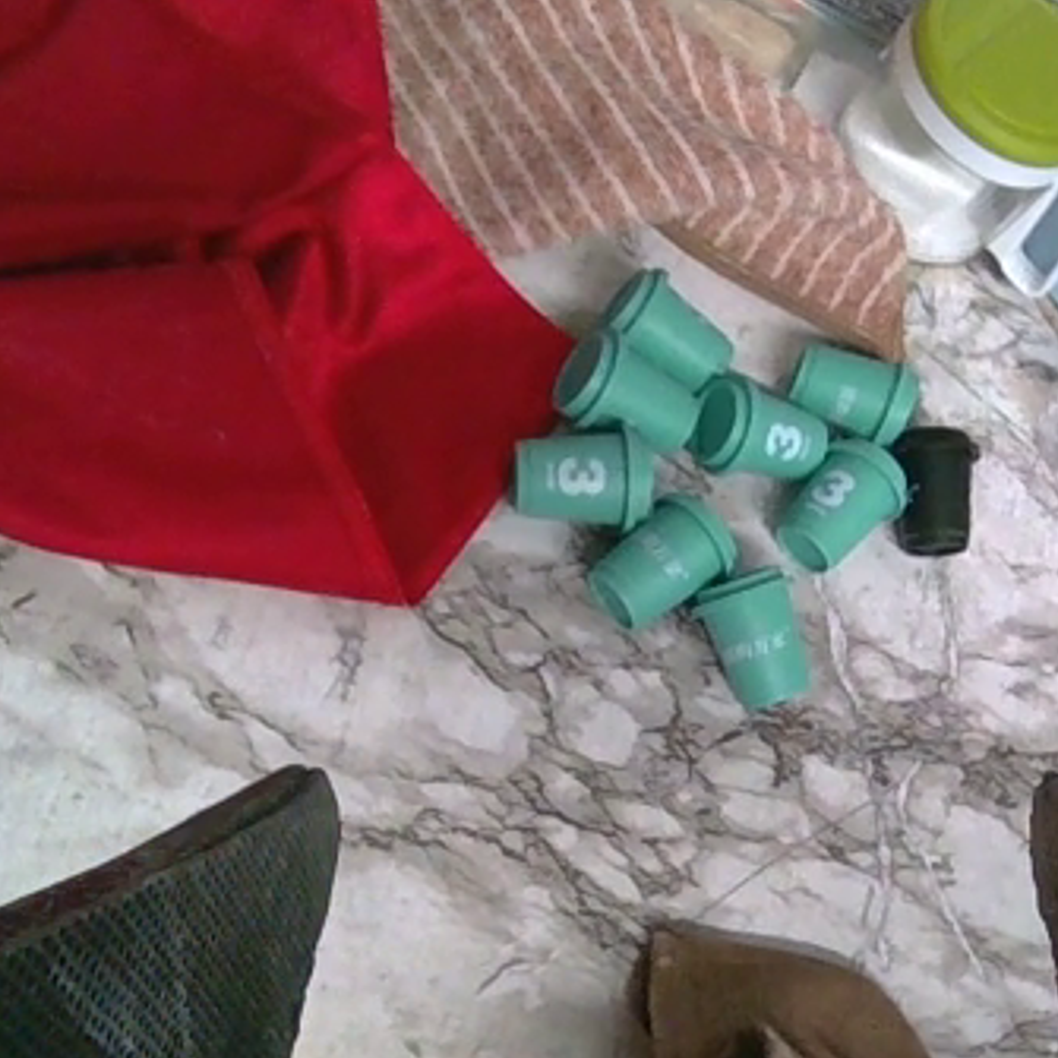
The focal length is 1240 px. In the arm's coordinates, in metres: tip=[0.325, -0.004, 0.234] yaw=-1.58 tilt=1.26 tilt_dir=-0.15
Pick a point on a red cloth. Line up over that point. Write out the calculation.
Red cloth: pixel (64, 238)
Going straight down, the gripper lands at: (355, 972)
Gap right in the image ≈ -0.105 m
Gap up in the image ≈ 0.200 m
Image right, in the arm's axes = (cos(yaw), sin(yaw)) = (cos(-1.58), sin(-1.58)) = (-0.009, -1.000)
Image up, in the arm's axes = (-sin(yaw), cos(yaw)) = (1.000, -0.009)
Move = gap right * image right + gap up * image up = -0.105 * (-0.009, -1.000) + 0.200 * (1.000, -0.009) = (0.201, 0.103) m
New position = tip + move = (0.325, -0.004) + (0.201, 0.103) = (0.526, 0.099) m
Length of the move = sqrt(0.201^2 + 0.103^2) = 0.226 m
Lined up before moving (within 0.02 m)? 0.226 >= 0.02, so no
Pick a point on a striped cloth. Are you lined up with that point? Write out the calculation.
Striped cloth: pixel (560, 112)
Going straight down, the gripper lands at: (355, 972)
Gap right in the image ≈ 0.036 m
Gap up in the image ≈ 0.282 m
Image right, in the arm's axes = (cos(yaw), sin(yaw)) = (cos(-1.58), sin(-1.58)) = (-0.009, -1.000)
Image up, in the arm's axes = (-sin(yaw), cos(yaw)) = (1.000, -0.009)
Move = gap right * image right + gap up * image up = 0.036 * (-0.009, -1.000) + 0.282 * (1.000, -0.009) = (0.282, -0.039) m
New position = tip + move = (0.325, -0.004) + (0.282, -0.039) = (0.607, -0.043) m
Length of the move = sqrt(0.282^2 + (-0.039)^2) = 0.285 m
Lined up (within 0.02 m)? 0.285 >= 0.02, so no
